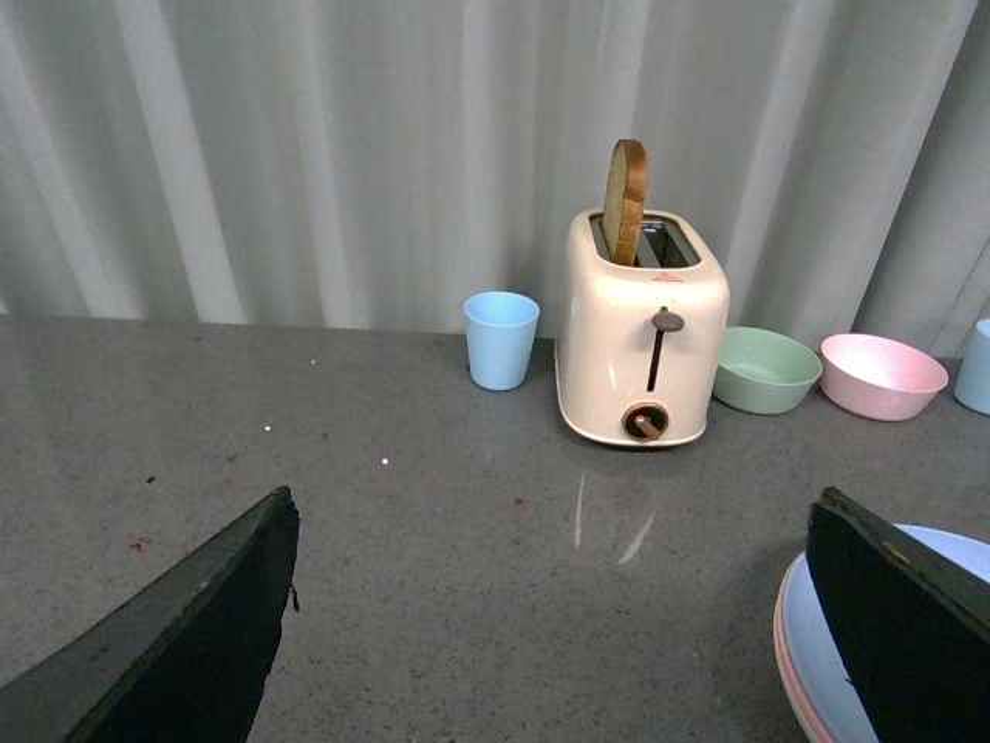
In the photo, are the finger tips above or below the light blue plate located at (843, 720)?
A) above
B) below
A
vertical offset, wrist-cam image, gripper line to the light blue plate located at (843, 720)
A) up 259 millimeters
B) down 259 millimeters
B
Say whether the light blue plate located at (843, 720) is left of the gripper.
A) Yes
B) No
B
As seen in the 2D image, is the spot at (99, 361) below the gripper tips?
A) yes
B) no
B
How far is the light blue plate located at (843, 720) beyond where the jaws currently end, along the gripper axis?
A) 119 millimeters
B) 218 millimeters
A
